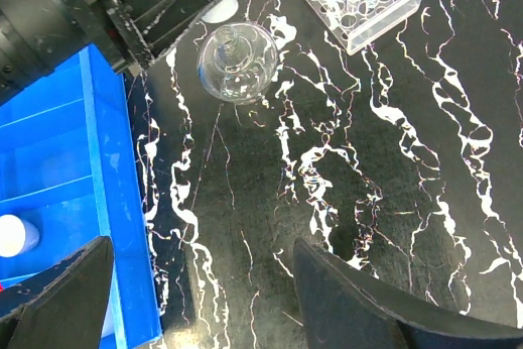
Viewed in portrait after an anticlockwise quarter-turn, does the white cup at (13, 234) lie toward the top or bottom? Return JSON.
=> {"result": "bottom"}
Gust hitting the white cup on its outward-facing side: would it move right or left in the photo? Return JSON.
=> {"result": "right"}
